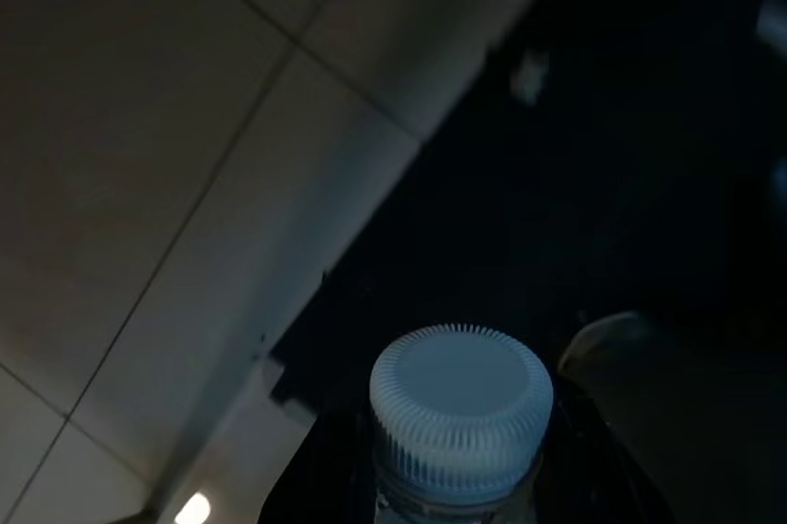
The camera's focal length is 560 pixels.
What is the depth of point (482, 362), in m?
0.090
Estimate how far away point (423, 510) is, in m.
0.084
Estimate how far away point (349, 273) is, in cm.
58.2
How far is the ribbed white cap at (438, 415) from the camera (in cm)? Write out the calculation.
Real span ~ 2.5 cm
Edges: (375, 415), (549, 415)
Span in the image = 549 - 375 = 174 px
Depth = focal length * real span / span in the image = 560 * 2.5 / 174 = 8.0 cm
